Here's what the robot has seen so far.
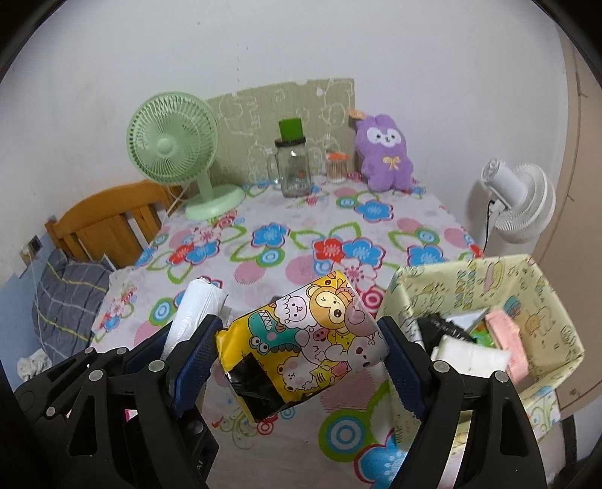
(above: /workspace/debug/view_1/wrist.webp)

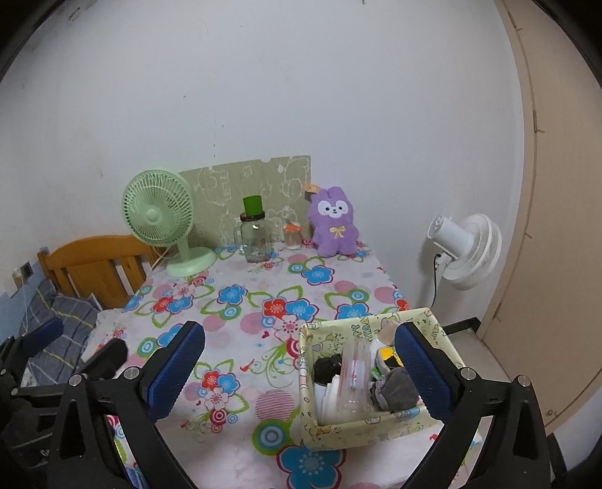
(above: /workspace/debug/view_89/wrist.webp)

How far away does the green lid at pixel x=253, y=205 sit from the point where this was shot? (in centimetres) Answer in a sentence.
The camera sees the green lid at pixel x=253, y=205 at a depth of 60.3 cm.
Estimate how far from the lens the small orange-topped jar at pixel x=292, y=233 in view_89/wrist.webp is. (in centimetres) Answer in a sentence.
The small orange-topped jar at pixel x=292, y=233 in view_89/wrist.webp appears at a camera distance of 69.3 cm.
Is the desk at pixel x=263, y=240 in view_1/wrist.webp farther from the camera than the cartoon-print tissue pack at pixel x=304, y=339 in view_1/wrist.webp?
yes
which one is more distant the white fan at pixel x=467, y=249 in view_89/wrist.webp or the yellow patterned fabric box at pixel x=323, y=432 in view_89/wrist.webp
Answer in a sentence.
Of the white fan at pixel x=467, y=249 in view_89/wrist.webp and the yellow patterned fabric box at pixel x=323, y=432 in view_89/wrist.webp, the one with the larger depth is the white fan.
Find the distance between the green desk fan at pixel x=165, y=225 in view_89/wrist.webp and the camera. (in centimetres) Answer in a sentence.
The green desk fan at pixel x=165, y=225 in view_89/wrist.webp has a depth from the camera of 51.2 cm.
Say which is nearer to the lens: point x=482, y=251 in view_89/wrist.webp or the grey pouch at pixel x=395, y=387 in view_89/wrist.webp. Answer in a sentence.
Looking at point x=482, y=251 in view_89/wrist.webp and the grey pouch at pixel x=395, y=387 in view_89/wrist.webp, the camera sits closer to the grey pouch at pixel x=395, y=387 in view_89/wrist.webp.
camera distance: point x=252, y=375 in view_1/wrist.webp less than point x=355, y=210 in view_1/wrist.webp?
yes
